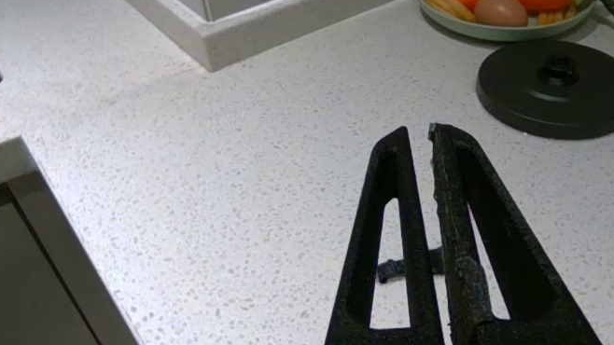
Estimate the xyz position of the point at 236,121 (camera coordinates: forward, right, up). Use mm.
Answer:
(531, -58, 44)

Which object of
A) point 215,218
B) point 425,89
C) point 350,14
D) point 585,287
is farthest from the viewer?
point 350,14

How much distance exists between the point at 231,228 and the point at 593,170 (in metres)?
0.27

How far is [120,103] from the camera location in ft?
1.89

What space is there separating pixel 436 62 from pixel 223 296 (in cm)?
31.9

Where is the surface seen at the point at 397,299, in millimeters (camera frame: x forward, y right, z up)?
(371, 58, -79)

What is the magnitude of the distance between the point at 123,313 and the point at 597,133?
0.38 m

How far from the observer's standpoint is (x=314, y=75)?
577 millimetres

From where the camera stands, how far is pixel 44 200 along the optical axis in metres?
0.60

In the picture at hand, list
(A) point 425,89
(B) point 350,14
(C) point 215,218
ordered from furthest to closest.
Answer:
(B) point 350,14 > (A) point 425,89 > (C) point 215,218

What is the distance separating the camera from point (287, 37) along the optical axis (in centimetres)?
63.0

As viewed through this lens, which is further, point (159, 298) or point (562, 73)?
point (562, 73)

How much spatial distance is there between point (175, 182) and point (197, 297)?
4.61 inches

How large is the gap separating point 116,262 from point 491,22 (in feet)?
1.35

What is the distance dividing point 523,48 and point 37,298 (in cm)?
55.6

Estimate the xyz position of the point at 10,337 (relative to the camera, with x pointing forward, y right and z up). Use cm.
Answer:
(67.2, -30.5, -17.2)

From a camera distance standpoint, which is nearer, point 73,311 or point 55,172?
point 55,172

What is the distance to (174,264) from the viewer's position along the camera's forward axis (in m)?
0.42

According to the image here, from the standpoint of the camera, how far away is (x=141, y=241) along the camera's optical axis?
1.435 feet

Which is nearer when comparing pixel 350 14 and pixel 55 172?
pixel 55 172

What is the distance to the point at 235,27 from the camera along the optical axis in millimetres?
594

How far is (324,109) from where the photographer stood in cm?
53.3

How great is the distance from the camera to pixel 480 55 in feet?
1.91
